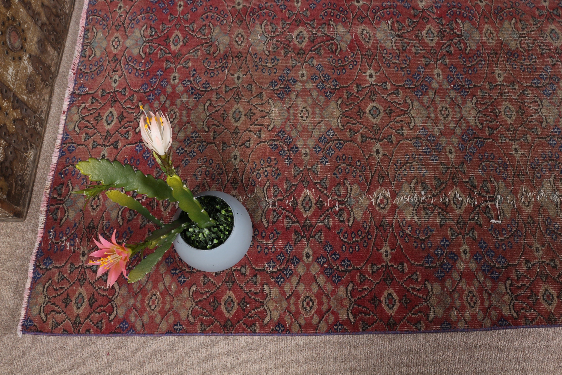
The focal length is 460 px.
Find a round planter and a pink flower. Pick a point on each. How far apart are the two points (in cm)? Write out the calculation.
Round planter: at (225, 249), depth ≈ 95.6 cm
Pink flower: at (110, 258), depth ≈ 69.2 cm
Difference in the image plane ≈ 14.1 cm
Depth difference = 95.6 - 69.2 = 26.4 cm
Total distance = √(difference in the image plane² + depth difference²) = √(14.1² + 26.4²) = 29.9 cm
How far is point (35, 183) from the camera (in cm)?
126.0
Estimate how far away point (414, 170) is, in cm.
120.9
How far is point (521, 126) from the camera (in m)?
1.25
